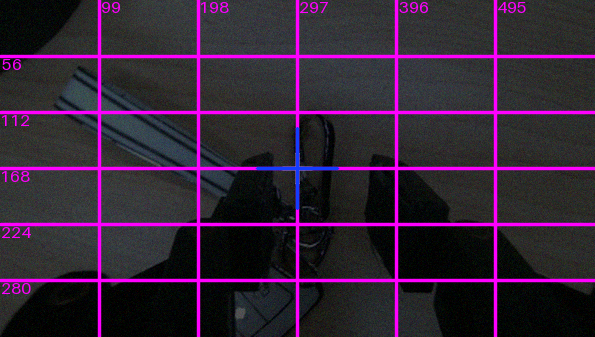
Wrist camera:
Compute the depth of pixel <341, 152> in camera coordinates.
Roughly 5.2 in.

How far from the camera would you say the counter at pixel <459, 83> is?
About 5.2 in from the camera.

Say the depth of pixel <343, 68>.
5.2 in, roughly.

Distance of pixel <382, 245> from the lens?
3.6 in from the camera.

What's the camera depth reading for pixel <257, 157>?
Approximately 3.8 in.

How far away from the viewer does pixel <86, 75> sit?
Maybe 4.2 in.

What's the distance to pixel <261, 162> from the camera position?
Maybe 3.7 in.

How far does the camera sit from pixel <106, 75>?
Somewhere near 5.1 in.

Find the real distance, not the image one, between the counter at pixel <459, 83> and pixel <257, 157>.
About 3.7 in.

